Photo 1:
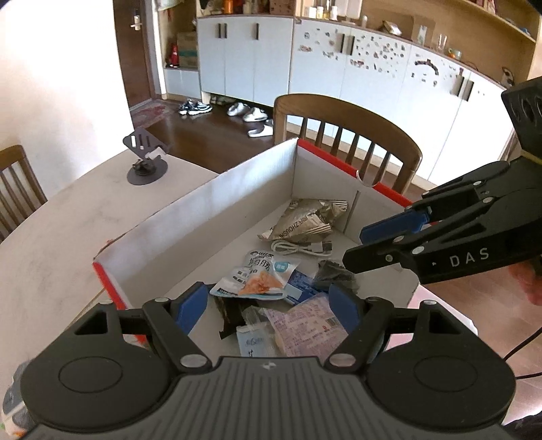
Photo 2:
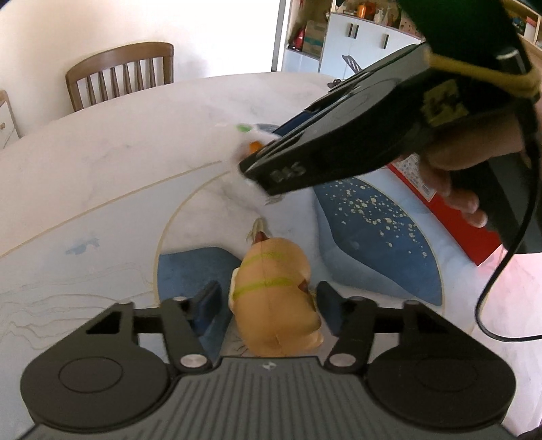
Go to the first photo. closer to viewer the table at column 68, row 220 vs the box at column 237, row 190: box
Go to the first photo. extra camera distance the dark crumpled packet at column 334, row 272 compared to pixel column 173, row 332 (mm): 196
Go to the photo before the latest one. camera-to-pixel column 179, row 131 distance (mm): 1991
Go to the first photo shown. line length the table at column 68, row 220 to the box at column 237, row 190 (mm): 320
